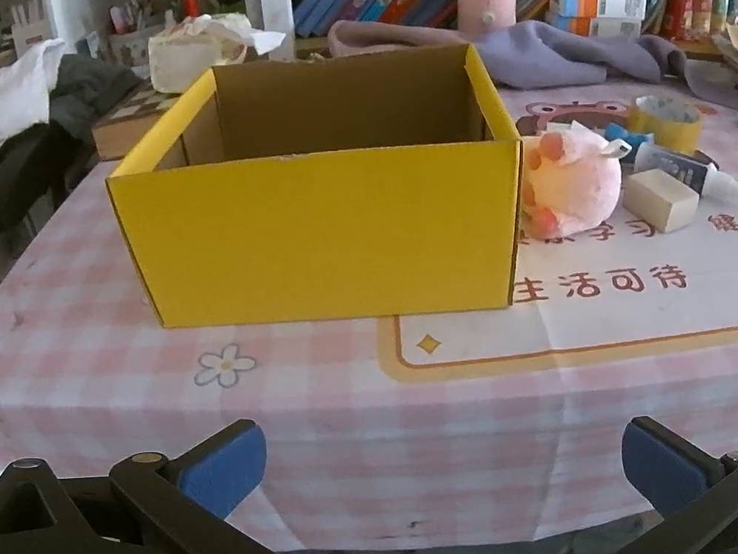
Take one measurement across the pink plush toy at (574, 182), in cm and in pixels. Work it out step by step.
Actual span: about 8.5 cm
Opposite edges: (573, 233), (577, 122)
Span in pixels = sqrt((577 - 573)^2 + (233 - 122)^2) = 111 px
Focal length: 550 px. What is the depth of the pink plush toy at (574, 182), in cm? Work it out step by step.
Depth = focal length * actual span / span in pixels = 550 * 8.5 / 111 = 42.1 cm
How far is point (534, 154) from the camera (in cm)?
40.4
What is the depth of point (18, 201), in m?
0.531
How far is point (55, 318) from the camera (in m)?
0.350
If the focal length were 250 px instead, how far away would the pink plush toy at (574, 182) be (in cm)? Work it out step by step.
Depth = focal length * actual span / span in pixels = 250 * 8.5 / 111 = 19.1 cm
